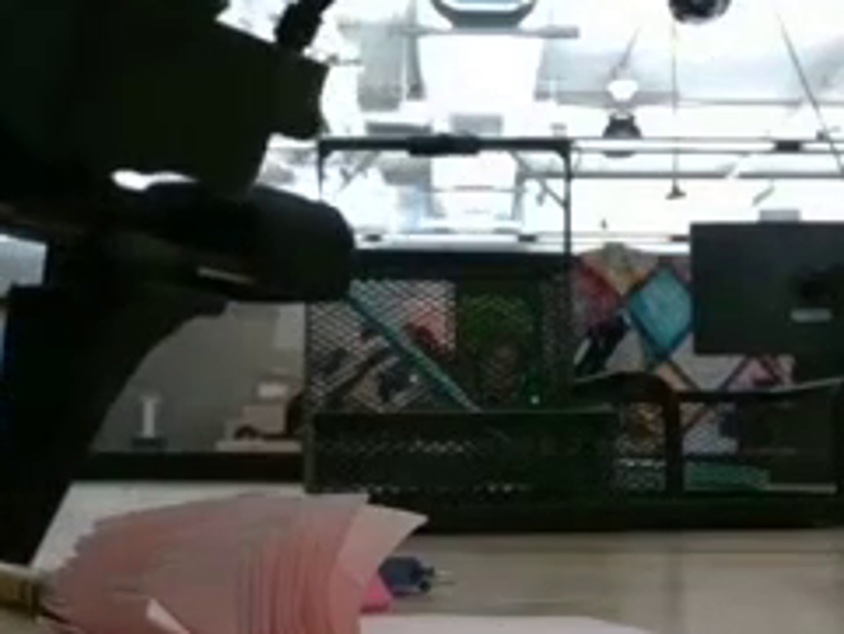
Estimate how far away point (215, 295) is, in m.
0.271
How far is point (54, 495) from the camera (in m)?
0.264
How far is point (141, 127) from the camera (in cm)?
20.4
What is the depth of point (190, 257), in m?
0.289
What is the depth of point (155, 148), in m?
0.207
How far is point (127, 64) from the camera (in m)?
0.198
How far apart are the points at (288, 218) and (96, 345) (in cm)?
5.6
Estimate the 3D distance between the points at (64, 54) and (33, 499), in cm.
11.3
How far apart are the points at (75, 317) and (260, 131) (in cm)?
7.9
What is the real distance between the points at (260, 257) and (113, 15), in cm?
9.4
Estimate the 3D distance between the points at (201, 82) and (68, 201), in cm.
7.3
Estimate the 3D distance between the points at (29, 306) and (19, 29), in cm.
10.1
